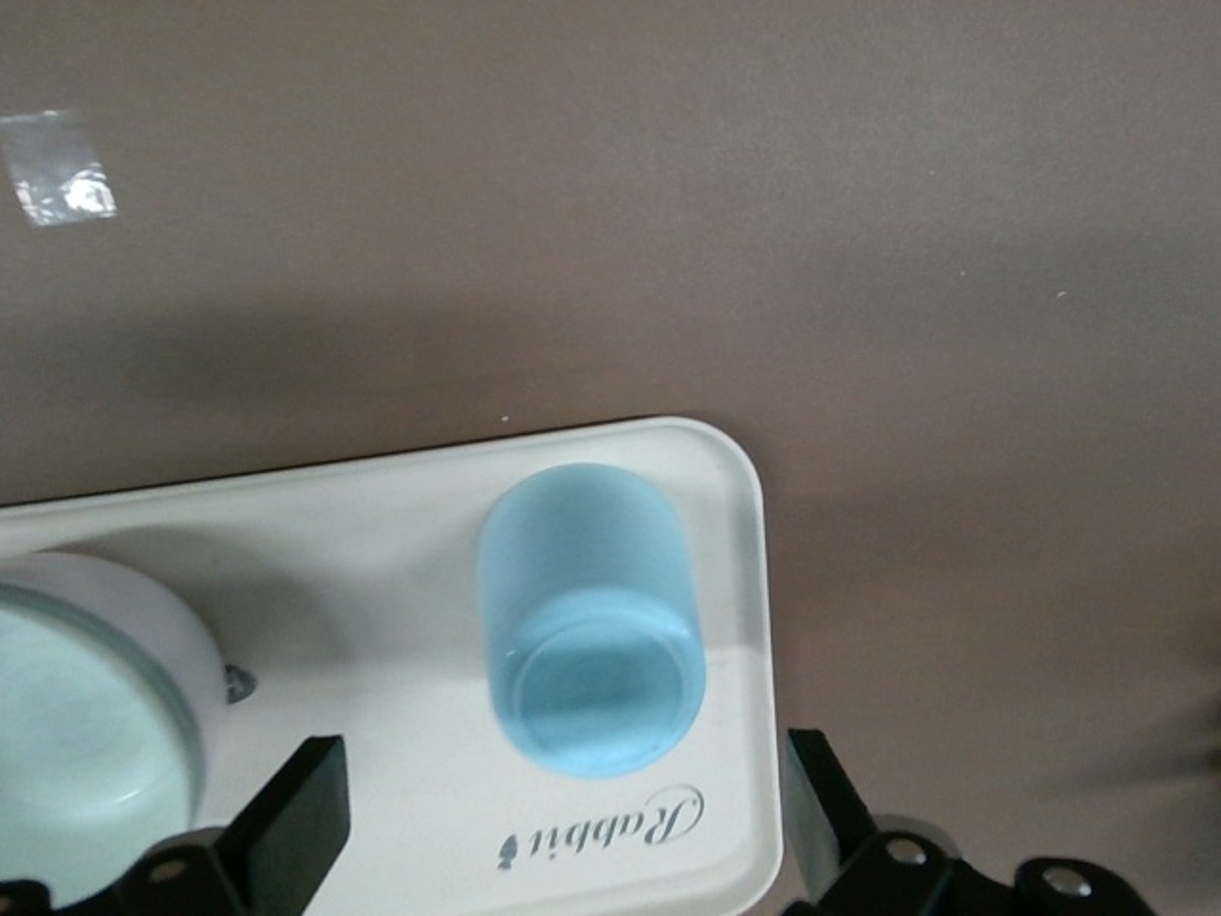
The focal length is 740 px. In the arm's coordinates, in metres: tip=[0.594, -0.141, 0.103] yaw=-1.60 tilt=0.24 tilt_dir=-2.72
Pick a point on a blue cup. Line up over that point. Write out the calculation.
Blue cup: at (590, 619)
Spot straight below the gripper: (565, 692)
Error right in the picture ≈ 0.006 m
Error up in the picture ≈ 0.018 m
Picture right, in the arm's axes = (cos(yaw), sin(yaw)) = (cos(-1.60), sin(-1.60)) = (-0.029, -1.000)
Picture up, in the arm's axes = (-sin(yaw), cos(yaw)) = (1.000, -0.029)
Move = error right × picture right + error up × picture up = 0.006 × (-0.029, -1.000) + 0.018 × (1.000, -0.029) = (0.018, -0.007) m
New position = tip + move = (0.594, -0.141) + (0.018, -0.007) = (0.612, -0.148) m
Length of the move = √(0.018² + (-0.007)²) = 0.019 m
Lined up before moving (within 0.02 m)? 0.019 < 0.02, so yes
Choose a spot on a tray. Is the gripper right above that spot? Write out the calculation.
Tray: at (380, 554)
Spot straight below the gripper: (565, 692)
Error right in the picture ≈ -0.061 m
Error up in the picture ≈ 0.004 m
Picture right, in the arm's axes = (cos(yaw), sin(yaw)) = (cos(-1.60), sin(-1.60)) = (-0.029, -1.000)
Picture up, in the arm's axes = (-sin(yaw), cos(yaw)) = (1.000, -0.029)
Move = error right × picture right + error up × picture up = -0.061 × (-0.029, -1.000) + 0.004 × (1.000, -0.029) = (0.006, 0.061) m
New position = tip + move = (0.594, -0.141) + (0.006, 0.061) = (0.600, -0.080) m
Length of the move = √(0.006² + 0.061²) = 0.061 m
Lined up (within 0.02 m)? 0.061 ≥ 0.02, so no
